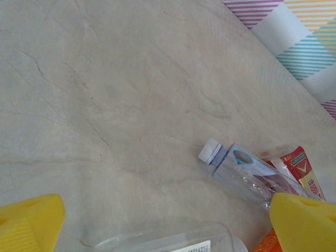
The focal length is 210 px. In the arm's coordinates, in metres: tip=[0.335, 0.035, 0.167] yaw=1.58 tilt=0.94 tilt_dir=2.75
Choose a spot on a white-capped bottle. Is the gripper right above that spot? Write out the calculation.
White-capped bottle: pixel (238, 167)
Going straight down, the gripper lands at: (98, 207)
Error right in the picture ≈ 0.177 m
Error up in the picture ≈ 0.051 m
Picture right, in the arm's axes = (cos(yaw), sin(yaw)) = (cos(1.58), sin(1.58)) = (-0.009, 1.000)
Picture up, in the arm's axes = (-sin(yaw), cos(yaw)) = (-1.000, -0.009)
Move = error right * picture right + error up * picture up = 0.177 * (-0.009, 1.000) + 0.051 * (-1.000, -0.009) = (-0.053, 0.177) m
New position = tip + move = (0.335, 0.035) + (-0.053, 0.177) = (0.282, 0.212) m
Length of the move = sqrt((-0.053)^2 + 0.177^2) = 0.185 m
Lined up (within 0.02 m)? 0.185 >= 0.02, so no
